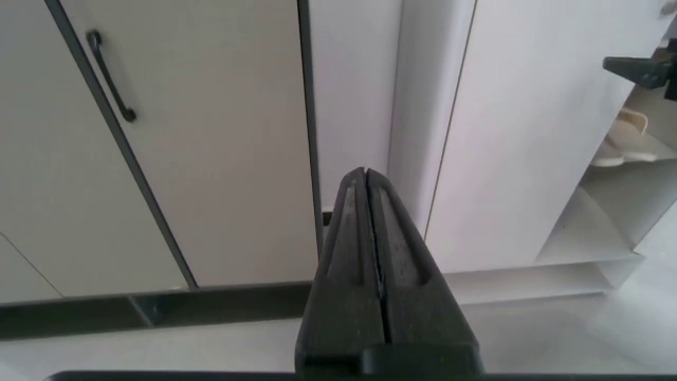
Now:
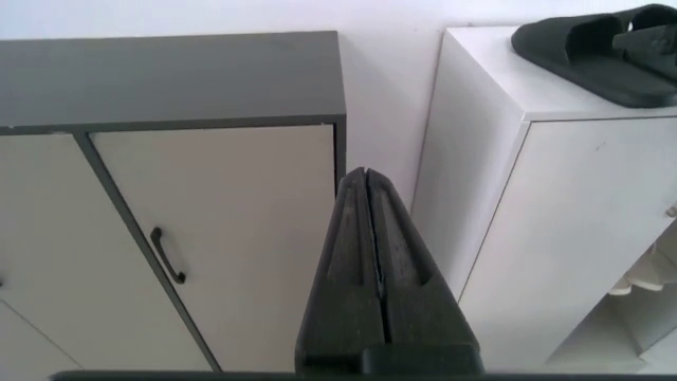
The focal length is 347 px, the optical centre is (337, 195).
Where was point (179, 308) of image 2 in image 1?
[130, 159]
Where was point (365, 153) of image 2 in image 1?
[343, 27]
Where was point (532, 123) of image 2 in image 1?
out of view
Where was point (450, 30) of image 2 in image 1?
out of view
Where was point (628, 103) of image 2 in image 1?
out of view
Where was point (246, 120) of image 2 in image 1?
out of view
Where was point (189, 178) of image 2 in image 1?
out of view
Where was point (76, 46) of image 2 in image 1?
out of view
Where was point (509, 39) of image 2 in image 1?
out of view
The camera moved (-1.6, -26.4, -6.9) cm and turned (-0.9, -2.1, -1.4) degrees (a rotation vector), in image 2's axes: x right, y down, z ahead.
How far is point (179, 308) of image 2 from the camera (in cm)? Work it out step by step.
Same point in image 1: (130, 159)
Lens distortion: small
Corrected for the turn = (130, 159) rotated by (0.9, 2.1, 1.4) degrees = (148, 149)
Shift in y = 149 - 308 = -159 px
Pixels from centre = 149 - 195 = -46 px
Depth = (focal length · move down - pixels from centre · move ahead) / shift = (347 · (-26.4) - (-46) · (-6.9)) / (-159) = (-9160.8 - 317.4) / (-159) = -9478.2 / (-159) = 59.6 cm
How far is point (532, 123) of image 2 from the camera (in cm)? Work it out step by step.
Same point in image 1: out of view, so can't triangulate
Depth by eye ≈ 39.3 cm
